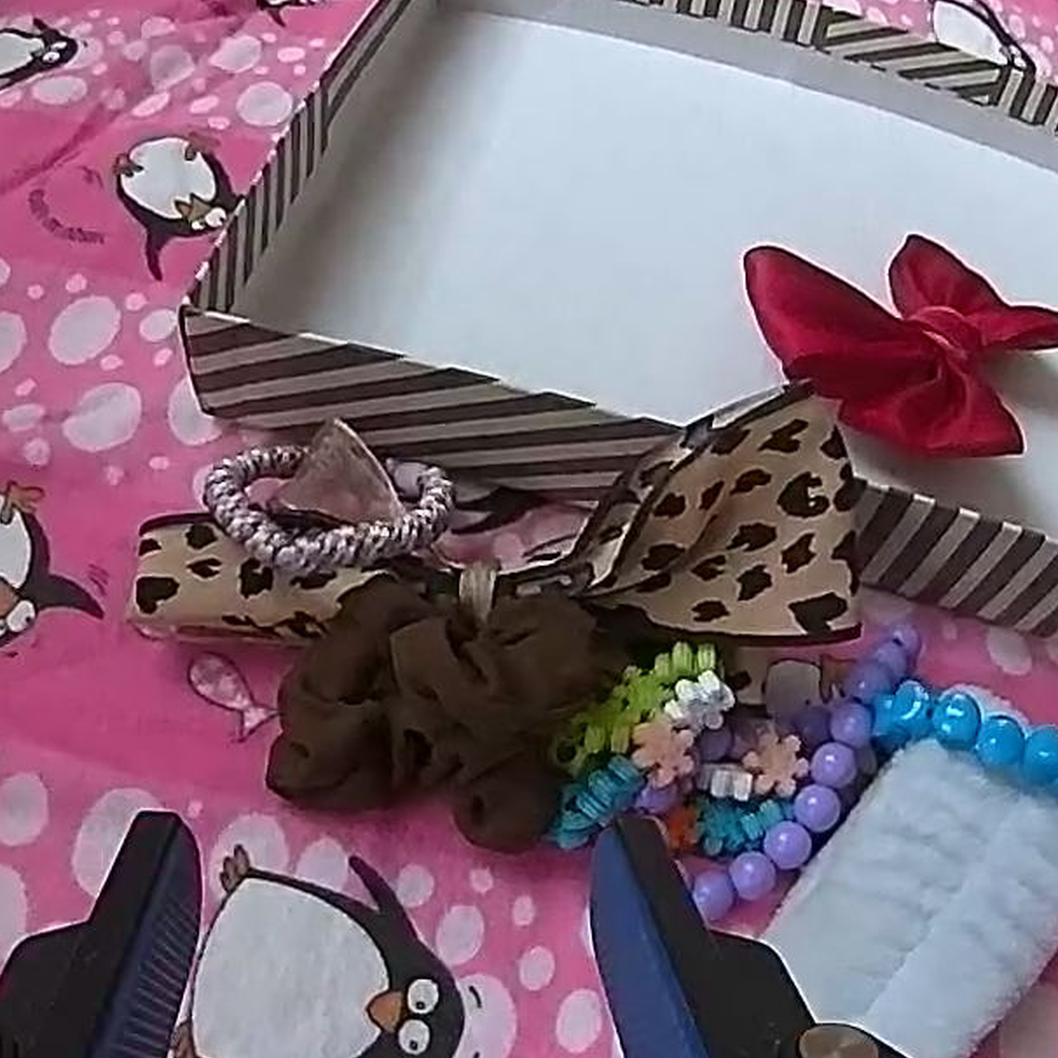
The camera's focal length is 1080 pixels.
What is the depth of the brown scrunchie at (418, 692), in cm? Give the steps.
Actual span ≈ 5.0 cm
Edges: (297, 666), (557, 730)
Span in the image = √((557 − 297)² + (730 − 666)²) = 268 px
Distance = focal length × actual span / span in the image = 1080 × 5.0 / 268 = 20.1 cm
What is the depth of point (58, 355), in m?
0.274
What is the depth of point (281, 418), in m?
0.252
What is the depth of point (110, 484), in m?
0.253
